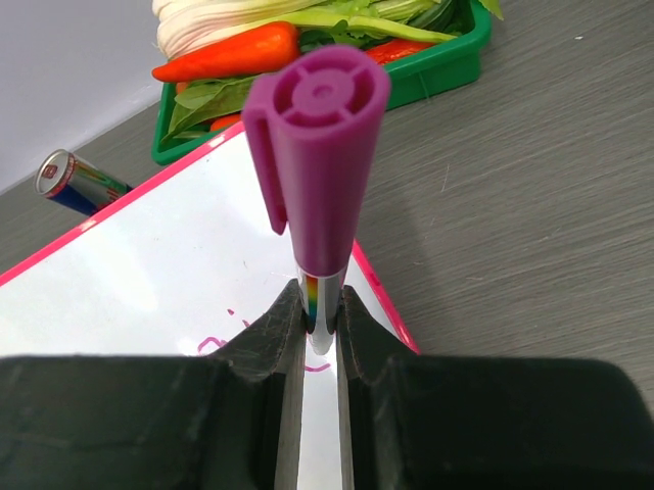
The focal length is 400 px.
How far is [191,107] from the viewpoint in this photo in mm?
429

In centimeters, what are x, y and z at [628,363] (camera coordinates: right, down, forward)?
(18.9, 7.5, 25.0)

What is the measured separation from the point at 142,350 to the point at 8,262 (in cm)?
55.6

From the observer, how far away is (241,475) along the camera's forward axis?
0.166 ft

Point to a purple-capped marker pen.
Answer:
[320,153]

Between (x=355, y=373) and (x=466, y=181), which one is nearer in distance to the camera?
(x=355, y=373)

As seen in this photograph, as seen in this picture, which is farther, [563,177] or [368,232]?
[368,232]

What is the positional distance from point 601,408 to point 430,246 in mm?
309

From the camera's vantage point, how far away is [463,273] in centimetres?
31.5

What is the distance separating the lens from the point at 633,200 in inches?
11.06

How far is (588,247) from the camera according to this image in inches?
11.13

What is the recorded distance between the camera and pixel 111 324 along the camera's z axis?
9.40 inches

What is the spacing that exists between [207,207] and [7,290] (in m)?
0.142

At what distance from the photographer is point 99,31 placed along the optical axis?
0.529 m

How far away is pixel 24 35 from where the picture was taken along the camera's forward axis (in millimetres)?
520

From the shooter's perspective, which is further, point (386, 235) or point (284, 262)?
point (386, 235)

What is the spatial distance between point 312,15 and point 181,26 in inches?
5.57

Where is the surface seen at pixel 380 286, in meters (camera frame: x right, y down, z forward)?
(0.029, 0.023, 0.220)
